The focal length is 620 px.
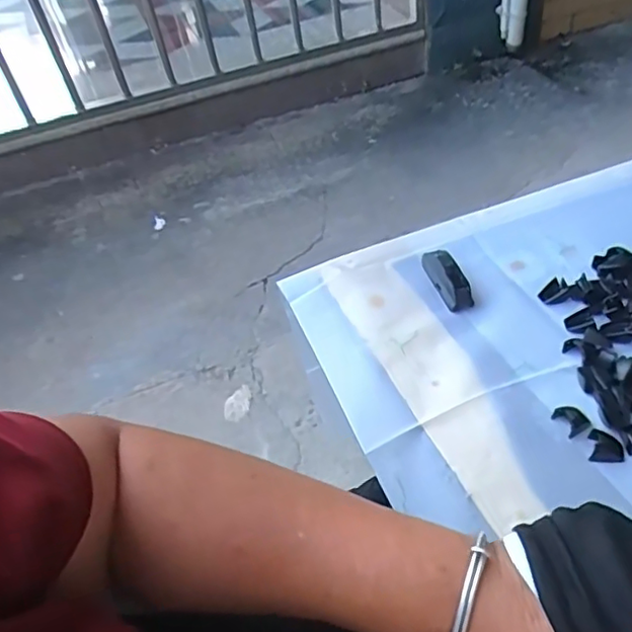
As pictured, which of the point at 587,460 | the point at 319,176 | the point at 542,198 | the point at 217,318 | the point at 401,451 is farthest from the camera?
the point at 319,176

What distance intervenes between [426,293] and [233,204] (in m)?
1.053

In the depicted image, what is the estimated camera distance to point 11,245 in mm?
1457

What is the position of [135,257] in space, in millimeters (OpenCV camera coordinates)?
(-386, -124, 1381)

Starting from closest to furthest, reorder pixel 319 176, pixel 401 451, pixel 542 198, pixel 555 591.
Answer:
pixel 555 591, pixel 401 451, pixel 542 198, pixel 319 176

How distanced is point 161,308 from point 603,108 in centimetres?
123.9

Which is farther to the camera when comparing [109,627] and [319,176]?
[319,176]

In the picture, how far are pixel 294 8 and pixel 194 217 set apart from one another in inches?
28.26

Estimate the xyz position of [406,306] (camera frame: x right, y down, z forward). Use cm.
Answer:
(7.5, -0.8, 50.6)

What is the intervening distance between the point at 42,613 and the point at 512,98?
5.668 feet

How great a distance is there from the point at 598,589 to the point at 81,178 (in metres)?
1.613

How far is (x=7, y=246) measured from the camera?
1455 millimetres

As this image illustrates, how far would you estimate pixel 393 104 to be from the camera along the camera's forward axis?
5.575 feet

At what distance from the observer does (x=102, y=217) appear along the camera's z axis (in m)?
1.508

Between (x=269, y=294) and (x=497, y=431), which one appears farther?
(x=269, y=294)

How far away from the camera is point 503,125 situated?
5.278ft

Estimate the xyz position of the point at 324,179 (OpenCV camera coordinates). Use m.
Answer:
(0.024, -0.326, 1.509)

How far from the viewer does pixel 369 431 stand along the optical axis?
42.5 centimetres

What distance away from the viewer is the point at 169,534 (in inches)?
11.66

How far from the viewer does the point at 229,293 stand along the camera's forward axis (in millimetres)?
1305

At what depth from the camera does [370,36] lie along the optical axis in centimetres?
162.1

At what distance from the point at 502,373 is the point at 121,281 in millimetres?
1043

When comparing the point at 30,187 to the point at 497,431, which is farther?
the point at 30,187
